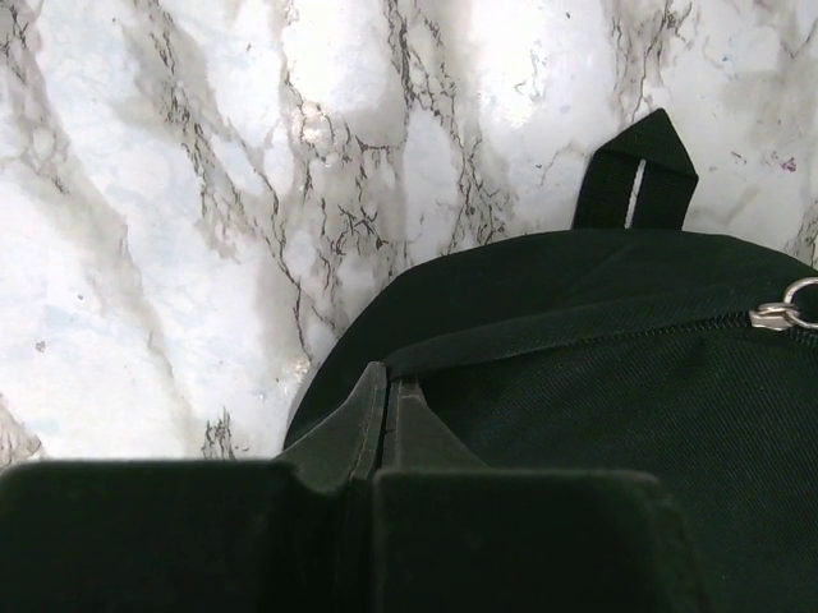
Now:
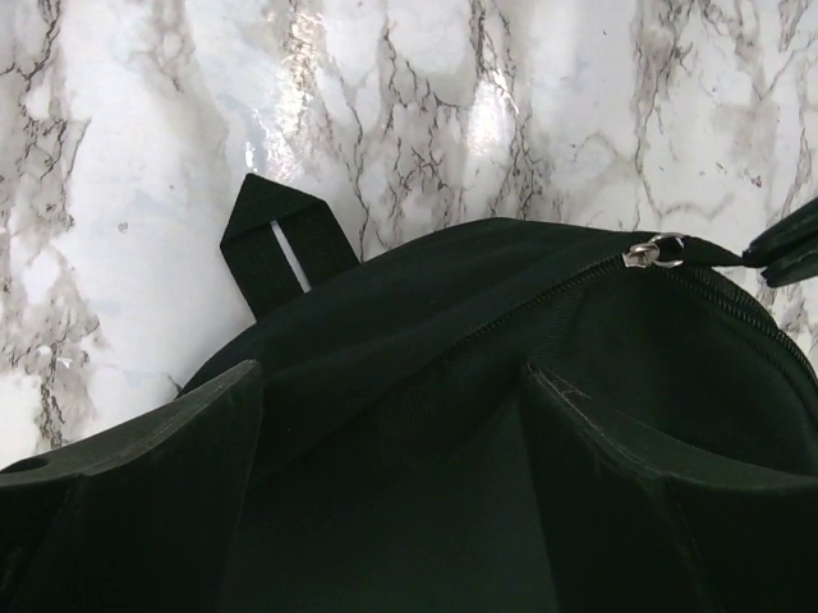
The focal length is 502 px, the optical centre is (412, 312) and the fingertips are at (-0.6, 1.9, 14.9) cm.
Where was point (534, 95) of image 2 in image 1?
[483, 113]
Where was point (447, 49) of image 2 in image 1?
[365, 79]
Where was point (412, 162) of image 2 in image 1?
[341, 223]
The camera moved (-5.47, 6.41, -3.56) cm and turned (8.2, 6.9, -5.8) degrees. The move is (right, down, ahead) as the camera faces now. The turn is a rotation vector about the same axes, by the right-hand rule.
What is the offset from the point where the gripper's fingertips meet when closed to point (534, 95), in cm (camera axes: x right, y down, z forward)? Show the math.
Same point in image 1: (483, 113)
Lens distortion: small
With the camera's turn undone = (483, 113) rotated by (-8.2, -6.9, 5.8) degrees = (435, 199)
Parallax in y = 199 - 95 = 104 px
Pixels from centre = 199 - 312 = -113 px
Depth = (focal length * move down - pixels from centre * move ahead) / parallax = (502 * 6.41 - (-113) * (-3.56)) / 104 = (3217.82 - 402.28) / 104 = 2815.54 / 104 = 27.1 cm
Right of the camera ≈ 6.7 cm
Down from the camera ≈ -11.9 cm
From the fingertips = (right, down, depth) - fingertips = (6.7, -11.9, 27.1) - (-0.6, 1.9, 14.9) = (7.3, -13.8, 12.2) cm
Would closing now pinch that exact spot? no
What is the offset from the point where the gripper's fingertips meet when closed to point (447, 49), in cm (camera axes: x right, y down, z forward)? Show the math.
Same point in image 1: (365, 79)
Lens distortion: small
With the camera's turn undone = (365, 79) rotated by (-8.2, -6.9, 5.8) degrees = (327, 152)
Parallax in x = 327 - 447 = -120 px
Pixels from centre = 327 - 412 = -85 px
Depth = (focal length * move right - pixels from centre * move ahead) / parallax = (502 * (-5.47) - (-85) * (-3.56)) / (-120) = (-2745.94 - 302.6) / (-120) = -3048.54 / (-120) = 25.4 cm
Right of the camera ≈ 1.8 cm
Down from the camera ≈ -13.5 cm
From the fingertips = (right, down, depth) - fingertips = (1.8, -13.5, 25.4) - (-0.6, 1.9, 14.9) = (2.4, -15.4, 10.5) cm
Would closing now pinch that exact spot? no
